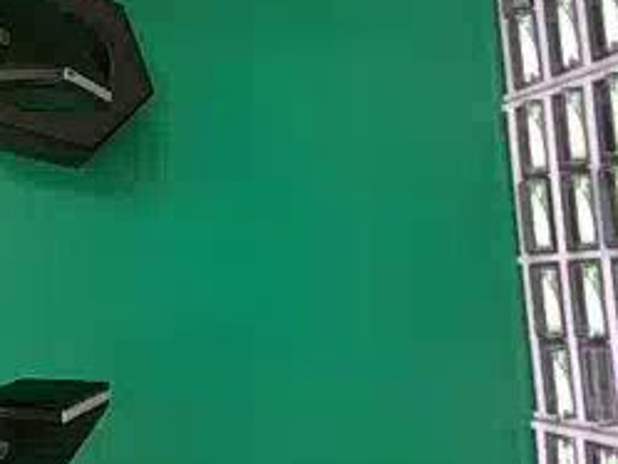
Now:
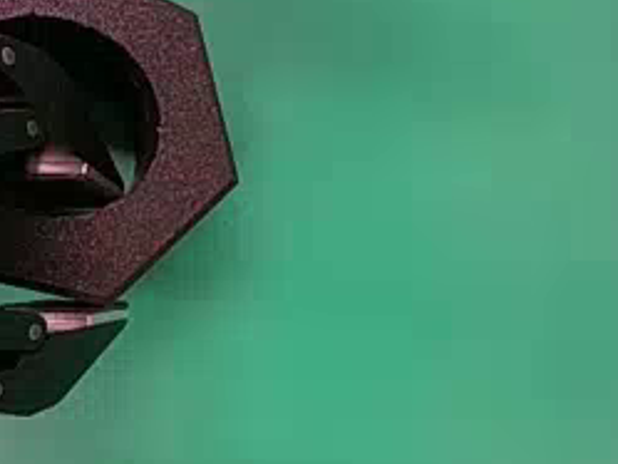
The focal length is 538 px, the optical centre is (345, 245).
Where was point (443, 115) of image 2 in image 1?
[281, 52]
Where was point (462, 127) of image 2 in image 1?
[297, 59]
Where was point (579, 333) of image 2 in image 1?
[405, 184]
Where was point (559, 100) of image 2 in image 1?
[362, 28]
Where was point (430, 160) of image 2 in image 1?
[279, 84]
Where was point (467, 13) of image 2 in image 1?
out of view
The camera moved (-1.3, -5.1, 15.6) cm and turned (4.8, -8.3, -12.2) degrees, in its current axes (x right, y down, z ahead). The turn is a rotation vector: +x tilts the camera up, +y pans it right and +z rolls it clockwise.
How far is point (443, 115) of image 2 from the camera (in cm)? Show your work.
Same point in image 1: (281, 52)
Lens distortion: small
Corrected for the turn = (281, 52) rotated by (-4.8, 8.3, 12.2) degrees = (396, 101)
Parallax in x = 396 − 443 = -47 px
Pixels from centre = 396 − 345 = 51 px
Depth = (focal length × move right − pixels from centre × move ahead) / parallax = (538 × (-1.3) − 51 × 15.6) / (-47) = (-699.4 − 795.6) / (-47) = -1495 / (-47) = 31.8 cm
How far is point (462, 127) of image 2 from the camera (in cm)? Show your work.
Same point in image 1: (297, 59)
Lens distortion: small
Corrected for the turn = (297, 59) rotated by (-4.8, 8.3, 12.2) degrees = (410, 110)
Parallax in x = 410 − 462 = -52 px
Pixels from centre = 410 − 345 = 65 px
Depth = (focal length × move right − pixels from centre × move ahead) / parallax = (538 × (-1.3) − 65 × 15.6) / (-52) = (-699.4 − 1014) / (-52) = -1713.4 / (-52) = 33.0 cm
